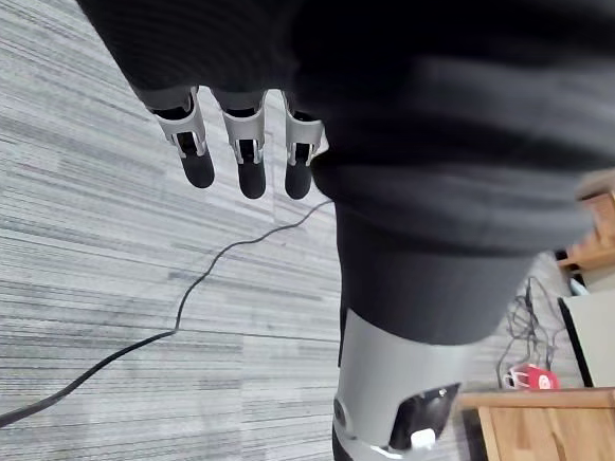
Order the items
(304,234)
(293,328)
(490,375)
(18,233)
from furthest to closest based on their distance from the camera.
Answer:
(490,375)
(304,234)
(293,328)
(18,233)

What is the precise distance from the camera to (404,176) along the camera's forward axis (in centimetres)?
5.0

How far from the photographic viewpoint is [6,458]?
1.502 ft

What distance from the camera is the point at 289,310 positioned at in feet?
2.828

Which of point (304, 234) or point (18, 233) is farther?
point (304, 234)

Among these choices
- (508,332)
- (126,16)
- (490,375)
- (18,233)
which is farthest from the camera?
(508,332)

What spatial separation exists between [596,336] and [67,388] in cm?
278.4

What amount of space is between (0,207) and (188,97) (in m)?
0.673

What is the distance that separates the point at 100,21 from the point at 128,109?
862 millimetres

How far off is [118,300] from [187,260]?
164 mm

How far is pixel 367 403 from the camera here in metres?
0.065

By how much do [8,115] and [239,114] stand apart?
2.509 feet

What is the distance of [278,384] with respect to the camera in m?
0.769

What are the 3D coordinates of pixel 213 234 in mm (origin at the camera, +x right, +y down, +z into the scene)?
(-240, 11, 808)

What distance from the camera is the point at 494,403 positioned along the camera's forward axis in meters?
1.056

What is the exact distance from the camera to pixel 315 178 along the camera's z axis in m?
0.065

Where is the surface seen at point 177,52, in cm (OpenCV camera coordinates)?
(-2.9, -3.9, 7.2)

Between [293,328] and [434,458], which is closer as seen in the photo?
[293,328]

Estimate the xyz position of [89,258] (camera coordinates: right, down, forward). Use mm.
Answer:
(-426, 56, 624)

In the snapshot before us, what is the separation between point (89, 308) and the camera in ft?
1.948

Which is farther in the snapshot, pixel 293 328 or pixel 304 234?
pixel 304 234

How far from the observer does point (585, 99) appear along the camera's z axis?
41 mm

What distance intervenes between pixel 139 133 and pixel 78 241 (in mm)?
307
